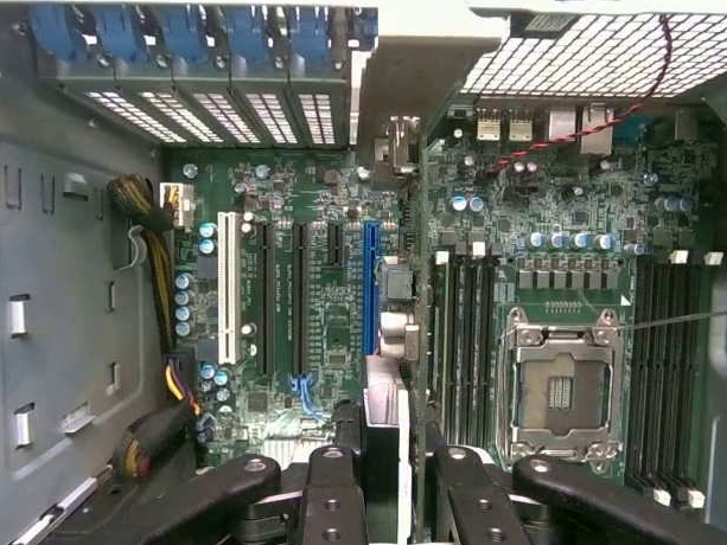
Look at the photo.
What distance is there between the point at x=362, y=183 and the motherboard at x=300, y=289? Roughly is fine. 7 cm
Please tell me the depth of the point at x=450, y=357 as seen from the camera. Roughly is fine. 28 cm
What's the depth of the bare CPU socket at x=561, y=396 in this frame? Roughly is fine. 28 cm
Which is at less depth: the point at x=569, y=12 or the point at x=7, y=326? the point at x=569, y=12
